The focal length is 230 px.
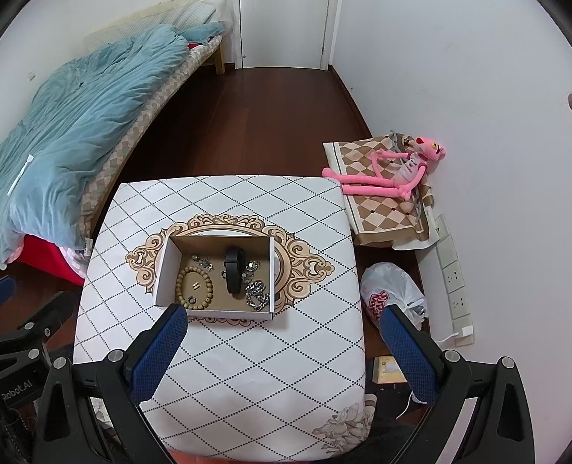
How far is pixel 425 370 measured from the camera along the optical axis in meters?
0.063

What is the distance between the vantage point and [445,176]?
0.641m

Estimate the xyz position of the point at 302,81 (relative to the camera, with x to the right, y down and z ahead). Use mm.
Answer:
(150, -1361, 1781)

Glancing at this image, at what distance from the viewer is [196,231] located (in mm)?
444

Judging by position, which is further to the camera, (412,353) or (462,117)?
(462,117)

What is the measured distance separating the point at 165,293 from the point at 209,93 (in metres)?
1.856

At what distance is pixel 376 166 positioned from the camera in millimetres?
856

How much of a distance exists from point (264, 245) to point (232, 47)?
2318mm

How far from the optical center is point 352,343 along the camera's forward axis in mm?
347

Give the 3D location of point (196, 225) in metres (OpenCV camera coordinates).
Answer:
(-0.184, -0.014, 0.451)

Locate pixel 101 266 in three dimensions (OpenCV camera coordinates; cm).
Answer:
(-40.3, 7.1, 38.7)

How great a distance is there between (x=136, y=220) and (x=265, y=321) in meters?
0.365

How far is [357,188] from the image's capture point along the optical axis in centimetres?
80.5

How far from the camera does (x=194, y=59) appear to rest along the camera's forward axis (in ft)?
3.491

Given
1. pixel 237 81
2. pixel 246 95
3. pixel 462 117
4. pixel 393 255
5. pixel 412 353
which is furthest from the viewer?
pixel 237 81

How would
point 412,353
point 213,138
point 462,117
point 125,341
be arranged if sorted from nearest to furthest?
point 412,353
point 125,341
point 462,117
point 213,138

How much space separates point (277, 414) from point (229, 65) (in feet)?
8.643

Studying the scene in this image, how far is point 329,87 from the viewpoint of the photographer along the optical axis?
175.2 centimetres

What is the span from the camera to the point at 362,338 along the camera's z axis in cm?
35.4

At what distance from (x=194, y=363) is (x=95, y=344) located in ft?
0.740

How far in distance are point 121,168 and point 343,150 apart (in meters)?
0.864

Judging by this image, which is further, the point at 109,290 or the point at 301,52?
the point at 301,52

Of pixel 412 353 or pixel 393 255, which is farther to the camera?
pixel 393 255
